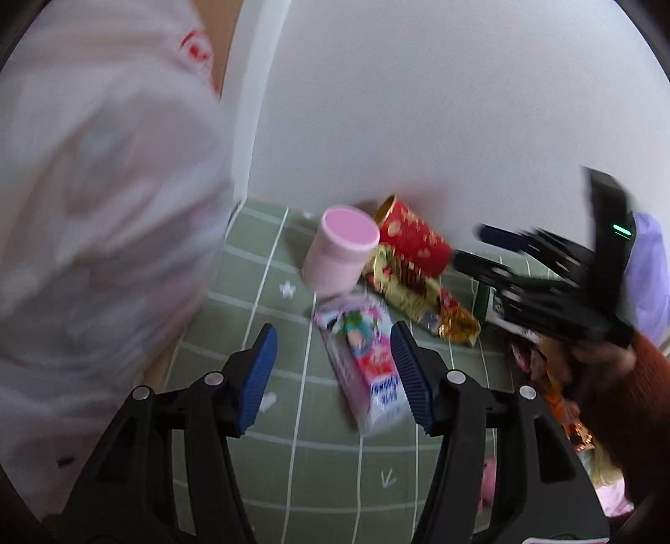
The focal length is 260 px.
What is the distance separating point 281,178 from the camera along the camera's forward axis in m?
0.27

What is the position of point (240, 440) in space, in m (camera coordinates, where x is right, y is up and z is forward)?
(-0.060, -0.115, 0.135)

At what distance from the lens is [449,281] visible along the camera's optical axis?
0.952 feet

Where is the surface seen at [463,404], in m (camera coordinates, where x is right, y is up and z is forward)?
(0.038, -0.040, 0.060)

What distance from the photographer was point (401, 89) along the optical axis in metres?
0.19

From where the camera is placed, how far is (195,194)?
0.09m

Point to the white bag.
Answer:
[105,168]

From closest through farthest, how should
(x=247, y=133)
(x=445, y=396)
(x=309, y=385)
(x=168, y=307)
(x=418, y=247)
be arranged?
(x=445, y=396) < (x=168, y=307) < (x=309, y=385) < (x=247, y=133) < (x=418, y=247)

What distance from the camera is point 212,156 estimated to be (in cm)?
9.5

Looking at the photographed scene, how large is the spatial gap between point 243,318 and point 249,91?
0.610ft

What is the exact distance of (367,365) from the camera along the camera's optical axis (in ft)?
0.62

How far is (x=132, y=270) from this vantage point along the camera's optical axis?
0.257 feet

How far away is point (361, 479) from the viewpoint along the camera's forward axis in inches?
5.40

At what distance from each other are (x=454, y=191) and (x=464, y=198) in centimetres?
1.5

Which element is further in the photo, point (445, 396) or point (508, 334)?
point (508, 334)

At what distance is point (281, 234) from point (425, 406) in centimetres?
22.6

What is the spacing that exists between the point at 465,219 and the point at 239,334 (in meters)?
0.28

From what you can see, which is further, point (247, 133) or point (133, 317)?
point (247, 133)
